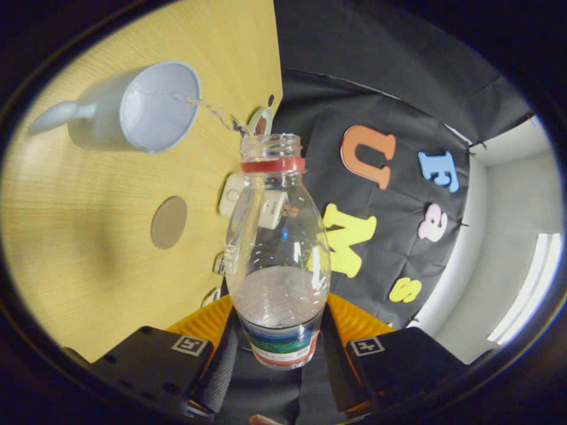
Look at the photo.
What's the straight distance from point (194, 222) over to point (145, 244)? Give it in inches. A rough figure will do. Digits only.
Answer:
7
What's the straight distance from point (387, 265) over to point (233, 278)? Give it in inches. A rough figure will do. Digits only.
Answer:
43
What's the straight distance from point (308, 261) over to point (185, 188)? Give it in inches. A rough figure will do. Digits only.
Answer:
15
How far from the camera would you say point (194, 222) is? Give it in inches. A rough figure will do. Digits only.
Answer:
18
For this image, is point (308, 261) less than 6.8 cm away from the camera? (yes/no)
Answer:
No.
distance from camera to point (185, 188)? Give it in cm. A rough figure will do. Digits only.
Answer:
38
